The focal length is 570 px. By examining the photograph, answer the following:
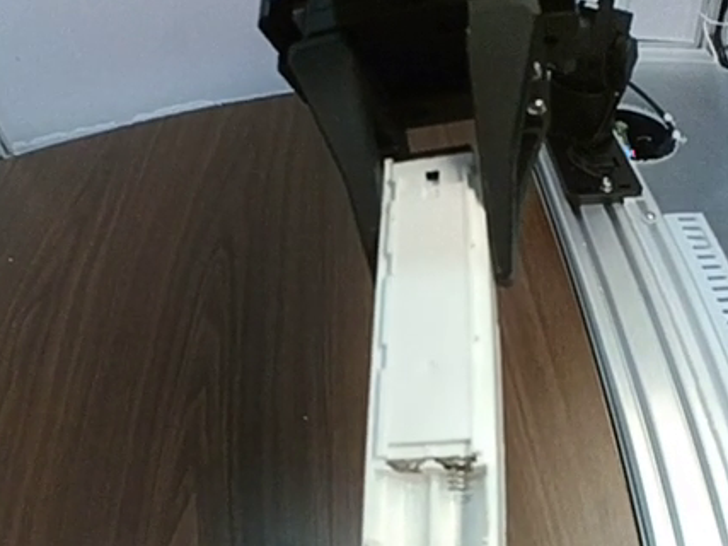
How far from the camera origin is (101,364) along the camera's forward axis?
0.423 m

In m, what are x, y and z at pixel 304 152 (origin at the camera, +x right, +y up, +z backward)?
(-0.060, 0.120, -0.566)

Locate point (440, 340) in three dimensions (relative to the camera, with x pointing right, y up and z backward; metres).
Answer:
(0.017, -0.015, -0.129)

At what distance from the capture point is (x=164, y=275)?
0.479 meters

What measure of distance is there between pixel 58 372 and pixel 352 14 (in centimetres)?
39.4

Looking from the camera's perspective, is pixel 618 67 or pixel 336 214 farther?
pixel 336 214

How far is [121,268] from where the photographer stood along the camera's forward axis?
1.620ft

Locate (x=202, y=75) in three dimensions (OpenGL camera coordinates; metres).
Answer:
(-0.205, 0.248, -0.678)

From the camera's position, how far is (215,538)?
0.318 metres

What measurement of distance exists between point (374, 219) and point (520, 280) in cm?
28.3

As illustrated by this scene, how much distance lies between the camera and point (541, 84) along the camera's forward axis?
17.1cm

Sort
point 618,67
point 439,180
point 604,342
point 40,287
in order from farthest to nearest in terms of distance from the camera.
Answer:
1. point 40,287
2. point 618,67
3. point 604,342
4. point 439,180

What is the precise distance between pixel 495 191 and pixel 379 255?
3.5 cm

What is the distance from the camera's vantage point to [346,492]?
12.92 inches

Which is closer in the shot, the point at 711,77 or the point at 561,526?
the point at 561,526

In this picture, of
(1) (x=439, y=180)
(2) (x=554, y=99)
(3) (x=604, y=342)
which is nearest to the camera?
(1) (x=439, y=180)

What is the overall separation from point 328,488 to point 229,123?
44.3 centimetres

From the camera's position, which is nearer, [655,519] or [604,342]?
[655,519]

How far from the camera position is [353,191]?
16.2 centimetres

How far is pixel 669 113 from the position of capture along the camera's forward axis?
526mm

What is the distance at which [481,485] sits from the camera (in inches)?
4.38

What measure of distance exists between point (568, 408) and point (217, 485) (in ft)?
0.756

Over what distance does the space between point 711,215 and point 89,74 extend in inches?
28.95
